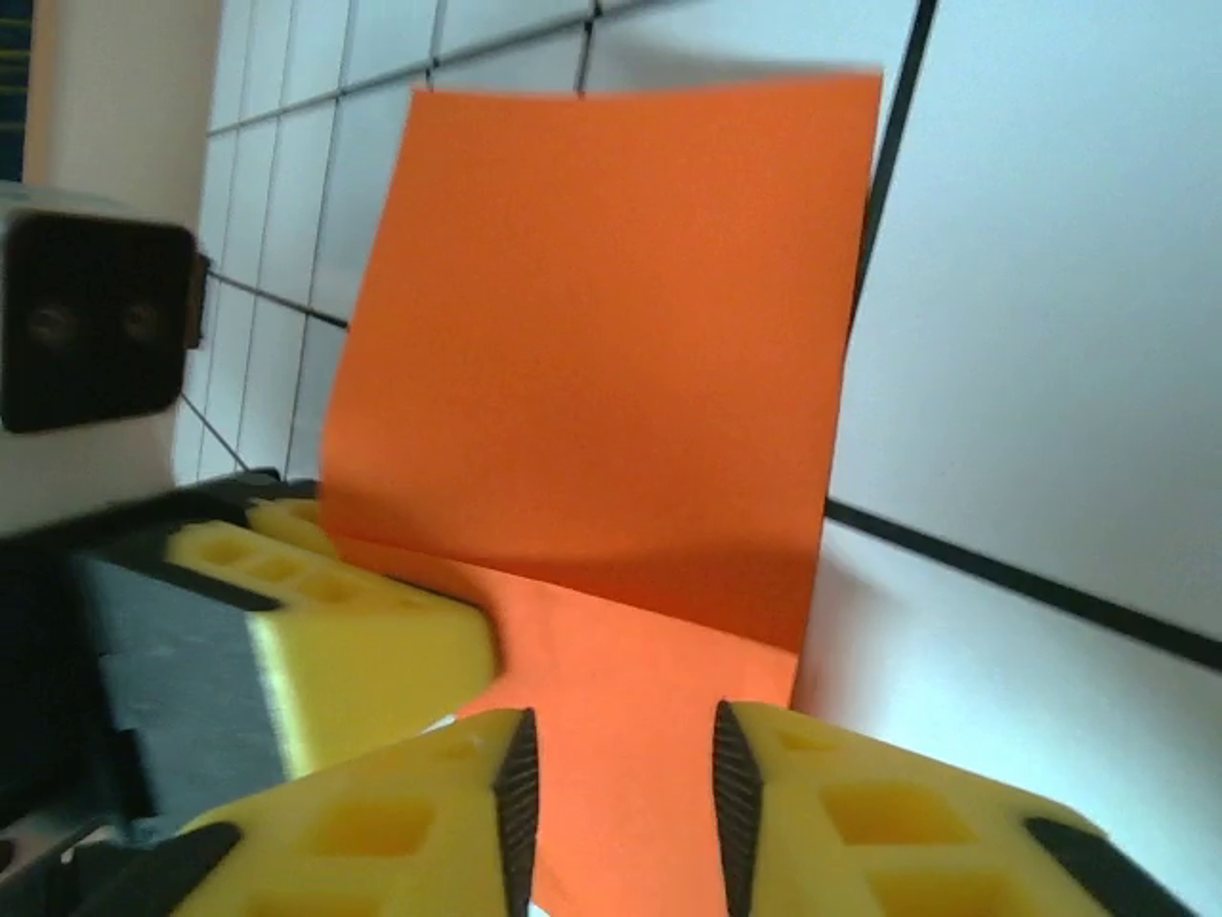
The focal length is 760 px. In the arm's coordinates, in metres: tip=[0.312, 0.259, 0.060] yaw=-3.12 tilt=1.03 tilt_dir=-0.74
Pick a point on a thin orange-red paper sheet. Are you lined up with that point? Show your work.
Thin orange-red paper sheet: at (583, 419)
Spot straight below the gripper: (866, 701)
Error right in the picture: about -0.041 m
Error up in the picture: about 0.053 m
Picture right, in the arm's axes = (cos(yaw), sin(yaw)) = (cos(-3.12), sin(-3.12)) = (-1.000, -0.022)
Picture up, in the arm's axes = (-sin(yaw), cos(yaw)) = (0.022, -1.000)
Move = error right * picture right + error up * picture up = -0.041 * (-1.000, -0.022) + 0.053 * (0.022, -1.000) = (0.042, -0.052) m
Target = tip + move = (0.312, 0.259) + (0.042, -0.052) = (0.354, 0.207) m
Length of the move = sqrt(0.042^2 + (-0.052)^2) = 0.067 m
Lined up (within 0.02 m)? 0.067 >= 0.02, so no
